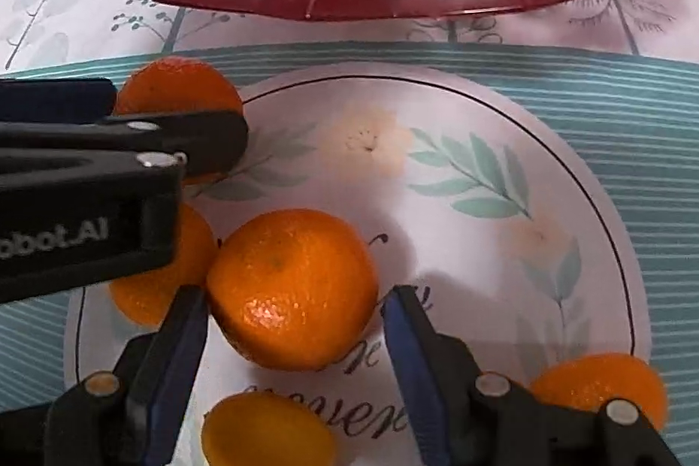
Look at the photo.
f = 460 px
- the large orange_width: 4.4 cm
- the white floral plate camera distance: 13.4 cm
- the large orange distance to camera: 10.8 cm
